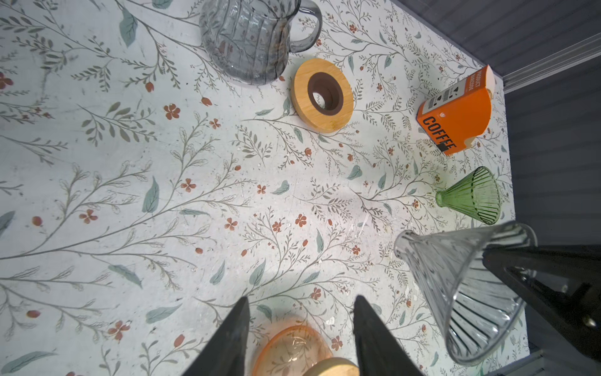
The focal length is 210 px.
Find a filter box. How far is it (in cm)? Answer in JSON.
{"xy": [455, 124], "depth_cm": 39.5}
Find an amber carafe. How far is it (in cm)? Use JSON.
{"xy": [290, 352], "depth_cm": 26.2}
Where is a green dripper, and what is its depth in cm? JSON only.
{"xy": [471, 195], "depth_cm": 34.8}
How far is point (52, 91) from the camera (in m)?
0.196
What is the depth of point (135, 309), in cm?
20.5
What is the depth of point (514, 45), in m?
0.573
